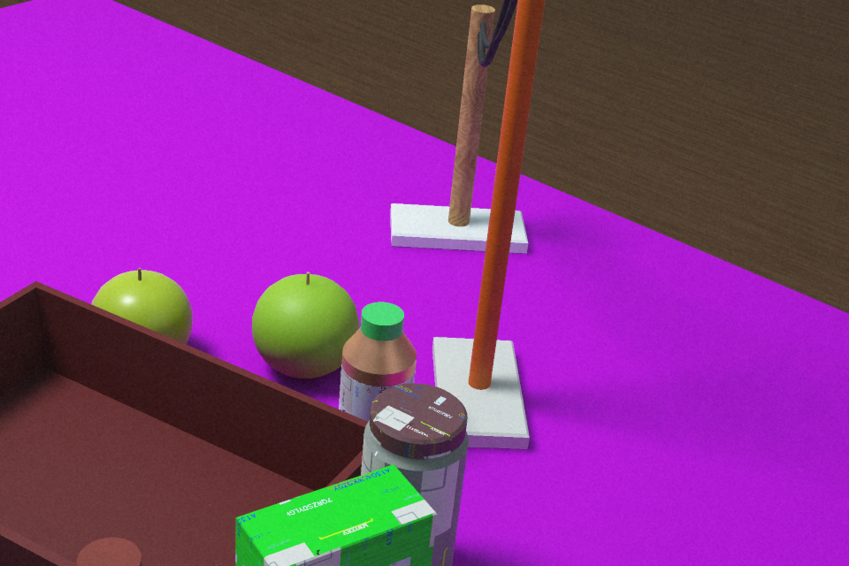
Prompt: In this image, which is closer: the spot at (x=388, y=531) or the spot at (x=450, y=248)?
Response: spot at (x=388, y=531)

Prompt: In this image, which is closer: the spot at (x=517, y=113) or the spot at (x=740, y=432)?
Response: spot at (x=517, y=113)

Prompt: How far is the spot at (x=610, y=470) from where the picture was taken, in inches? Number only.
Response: 36.7

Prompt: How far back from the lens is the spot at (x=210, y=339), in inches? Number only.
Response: 40.6

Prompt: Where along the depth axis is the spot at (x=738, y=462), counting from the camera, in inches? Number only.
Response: 37.6

